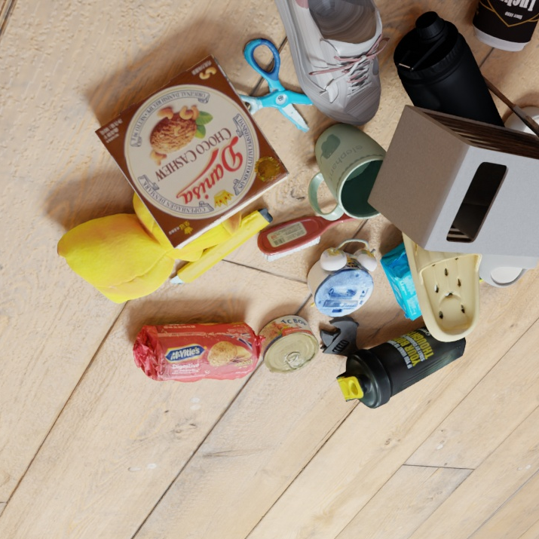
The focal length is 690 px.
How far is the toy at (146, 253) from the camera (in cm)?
79.7
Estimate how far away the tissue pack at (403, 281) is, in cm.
103.4
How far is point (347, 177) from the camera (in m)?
0.786
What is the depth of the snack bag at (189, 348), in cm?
94.5
